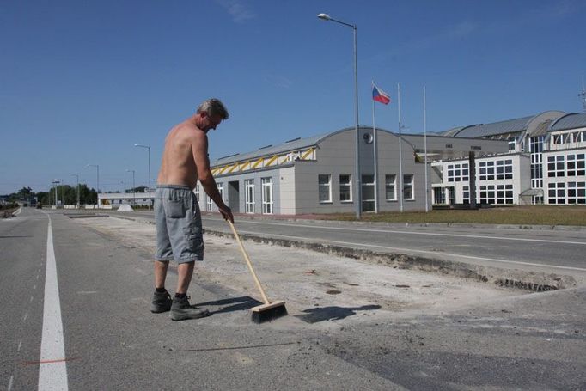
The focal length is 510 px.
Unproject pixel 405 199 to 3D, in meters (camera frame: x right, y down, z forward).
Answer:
(9.14, 0.35, 41.38)

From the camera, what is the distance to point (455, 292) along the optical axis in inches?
262

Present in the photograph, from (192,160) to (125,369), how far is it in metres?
2.08

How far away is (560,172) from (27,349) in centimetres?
5464

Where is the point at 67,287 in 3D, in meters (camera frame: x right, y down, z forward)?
(-3.18, 1.29, 7.14)

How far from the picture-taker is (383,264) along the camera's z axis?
30.8 feet

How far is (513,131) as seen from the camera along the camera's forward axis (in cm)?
5916

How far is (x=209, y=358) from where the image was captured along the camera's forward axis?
3.80 m

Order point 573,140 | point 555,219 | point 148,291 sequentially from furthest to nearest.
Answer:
point 573,140 > point 555,219 > point 148,291

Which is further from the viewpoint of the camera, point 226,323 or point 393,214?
point 393,214

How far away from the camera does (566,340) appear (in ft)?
13.7

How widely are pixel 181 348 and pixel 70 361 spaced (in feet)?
2.68

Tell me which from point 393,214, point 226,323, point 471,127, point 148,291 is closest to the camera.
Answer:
point 226,323

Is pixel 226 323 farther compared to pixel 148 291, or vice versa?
pixel 148 291

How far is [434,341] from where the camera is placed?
4.15 metres

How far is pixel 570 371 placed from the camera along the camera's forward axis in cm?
349

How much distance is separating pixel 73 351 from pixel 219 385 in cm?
148

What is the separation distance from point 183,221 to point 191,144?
0.74 meters

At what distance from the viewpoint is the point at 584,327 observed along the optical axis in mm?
4566

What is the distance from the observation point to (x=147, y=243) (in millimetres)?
14359

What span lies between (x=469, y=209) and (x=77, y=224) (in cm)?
2964

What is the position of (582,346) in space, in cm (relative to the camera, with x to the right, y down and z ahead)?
(230, 120, 404)
